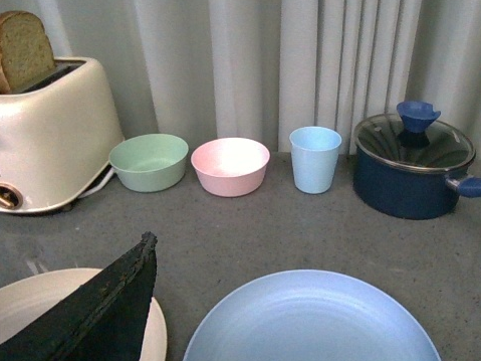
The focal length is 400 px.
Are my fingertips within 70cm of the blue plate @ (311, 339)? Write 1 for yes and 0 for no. 1
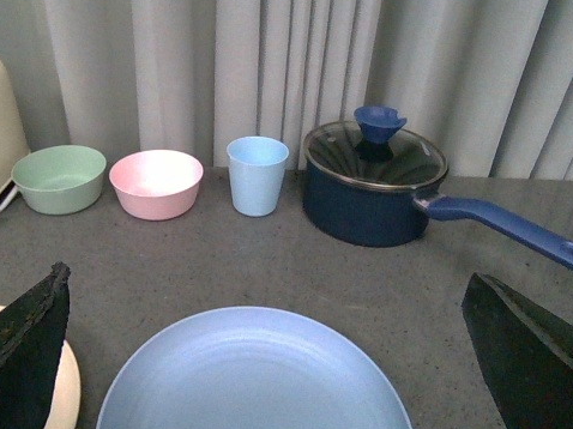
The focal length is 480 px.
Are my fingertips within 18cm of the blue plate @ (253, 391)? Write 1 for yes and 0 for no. 0
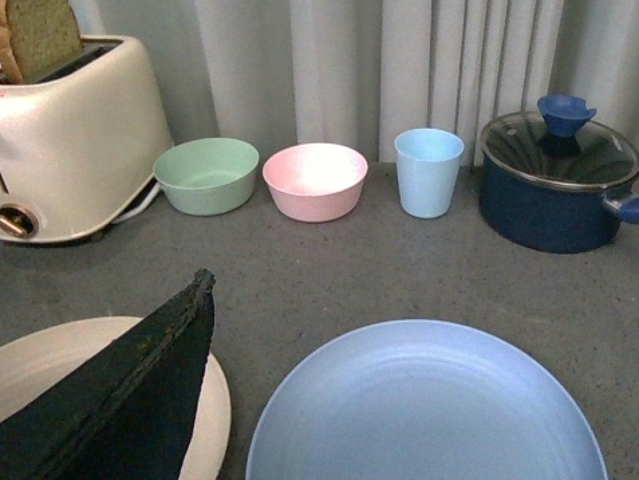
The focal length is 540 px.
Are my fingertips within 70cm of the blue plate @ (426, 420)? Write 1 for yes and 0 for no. 1
